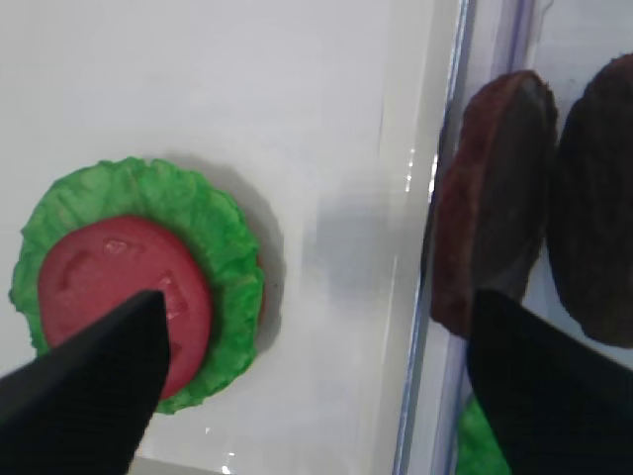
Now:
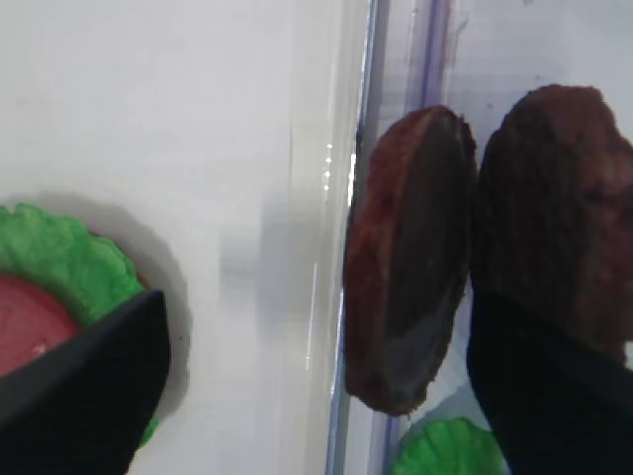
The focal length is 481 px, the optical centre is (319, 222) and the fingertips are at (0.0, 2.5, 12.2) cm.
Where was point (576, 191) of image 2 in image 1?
out of view
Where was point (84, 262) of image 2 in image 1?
[204, 211]
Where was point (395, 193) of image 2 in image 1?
[487, 139]
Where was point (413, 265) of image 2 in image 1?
[498, 209]
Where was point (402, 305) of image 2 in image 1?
[485, 242]
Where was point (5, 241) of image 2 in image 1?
[141, 191]
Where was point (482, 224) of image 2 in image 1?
[560, 189]
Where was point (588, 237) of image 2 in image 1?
out of view
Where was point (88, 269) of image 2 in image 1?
[206, 217]
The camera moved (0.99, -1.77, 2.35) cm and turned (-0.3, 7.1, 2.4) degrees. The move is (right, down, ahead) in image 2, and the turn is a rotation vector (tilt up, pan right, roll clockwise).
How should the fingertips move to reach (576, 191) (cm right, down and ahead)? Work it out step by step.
In image 1: out of view, so can't triangulate
Depth ≈ 10.5 cm
Right of the camera = (x − centre x) × depth / focal length = (576 − 319) × 10.5 / 481 = 5.6 cm
Down from the camera = (y − centre y) × depth / focal length = (191 − 222) × 10.5 / 481 = -0.7 cm
Offset = (right, down, depth) − fingertips = (5.6, -0.7, 10.5) − (0.0, 2.5, 12.2) = (5.6, -3.2, -1.7) cm
If I closed now, would that point be between the fingertips? no
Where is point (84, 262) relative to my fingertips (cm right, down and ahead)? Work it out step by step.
In image 1: (204, 211)
Lens distortion: small
Without the rotation = (204, 211) rotated by (0.3, -7.1, -2.4) degrees = (138, 214)
Shift in x = 138 − 84 = 54 px
Pixels from centre = 138 − 319 = -181 px
Depth = (focal length × move right − pixels from centre × move ahead) / shift = (481 × 0.99 − (-181) × 2.35) / 54 = (476.19 − (-425.35)) / 54 = 901.54 / 54 = 16.7 cm
Right of the camera = (x − centre x) × depth / focal length = (84 − 319) × 16.7 / 481 = -8.2 cm
Down from the camera = (y − centre y) × depth / focal length = (262 − 222) × 16.7 / 481 = 1.4 cm
Offset = (right, down, depth) − fingertips = (-8.2, 1.4, 16.7) − (0.0, 2.5, 12.2) = (-8.2, -1.1, 4.5) cm
If I closed now, would that point be between the fingertips? no
